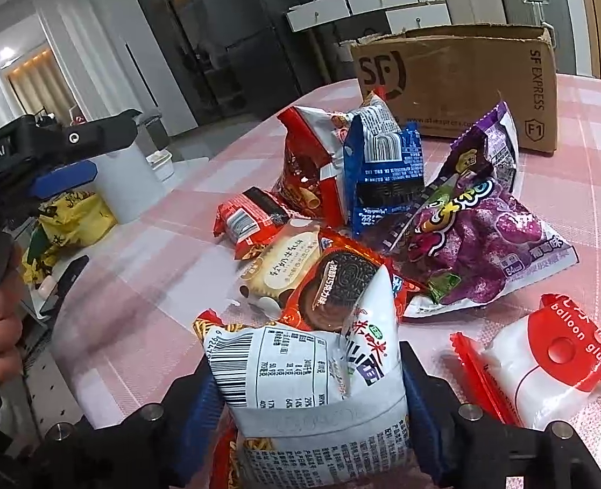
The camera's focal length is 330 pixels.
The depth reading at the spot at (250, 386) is 3.6 in.
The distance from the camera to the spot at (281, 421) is 3.4 in.
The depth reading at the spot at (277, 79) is 97.2 in.
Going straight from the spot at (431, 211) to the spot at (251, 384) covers 5.2 in.
